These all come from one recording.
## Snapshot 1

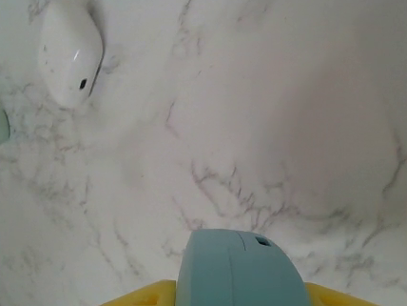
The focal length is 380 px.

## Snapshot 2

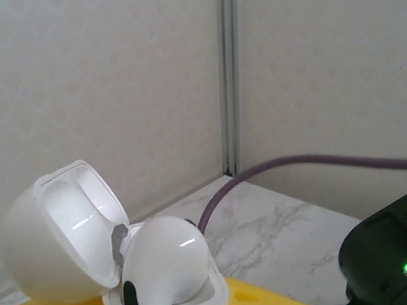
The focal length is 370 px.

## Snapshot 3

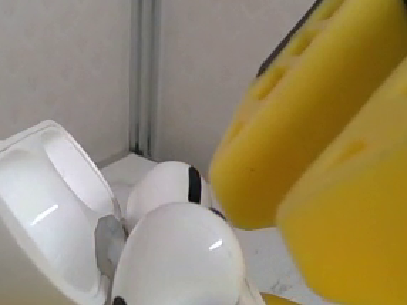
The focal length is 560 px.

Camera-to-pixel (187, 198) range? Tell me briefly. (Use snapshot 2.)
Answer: About 86.7 centimeters.
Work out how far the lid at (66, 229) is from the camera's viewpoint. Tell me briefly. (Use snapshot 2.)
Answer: Depth: 6.0 centimeters.
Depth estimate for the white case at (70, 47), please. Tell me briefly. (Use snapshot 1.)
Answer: About 20.4 centimeters.
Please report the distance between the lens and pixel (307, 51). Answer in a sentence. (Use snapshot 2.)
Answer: That's 79.6 centimeters.
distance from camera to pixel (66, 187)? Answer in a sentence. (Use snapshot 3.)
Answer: The camera is 7.1 centimeters from pixel (66, 187).
